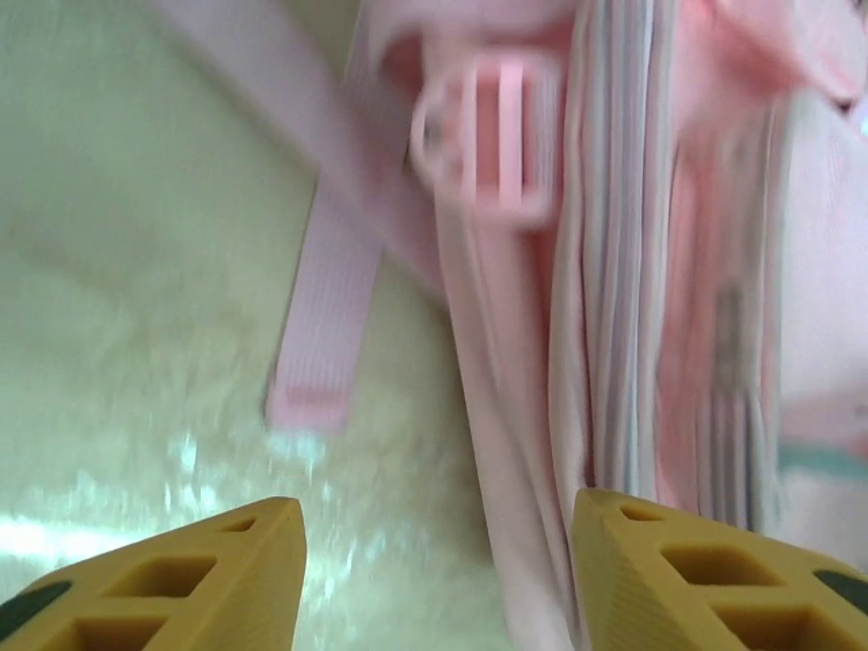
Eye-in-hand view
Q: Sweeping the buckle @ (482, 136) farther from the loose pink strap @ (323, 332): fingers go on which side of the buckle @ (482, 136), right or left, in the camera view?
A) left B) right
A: A
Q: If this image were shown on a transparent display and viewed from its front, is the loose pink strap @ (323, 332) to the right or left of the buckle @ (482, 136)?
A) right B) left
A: B
